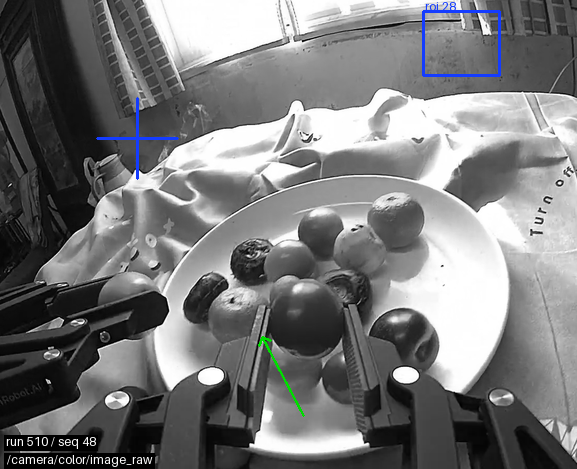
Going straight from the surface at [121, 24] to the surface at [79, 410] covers 1248 millimetres.
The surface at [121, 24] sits 896 millimetres from the camera.
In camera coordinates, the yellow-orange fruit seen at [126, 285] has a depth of 149 millimetres.
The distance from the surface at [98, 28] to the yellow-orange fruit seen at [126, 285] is 1220 millimetres.
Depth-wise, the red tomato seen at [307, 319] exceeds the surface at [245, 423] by 45 millimetres.
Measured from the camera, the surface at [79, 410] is 209 millimetres away.
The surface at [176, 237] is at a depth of 366 millimetres.
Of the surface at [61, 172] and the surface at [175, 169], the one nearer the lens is the surface at [175, 169].
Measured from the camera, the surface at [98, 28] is 846 millimetres away.
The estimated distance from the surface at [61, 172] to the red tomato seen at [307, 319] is 1861 millimetres.
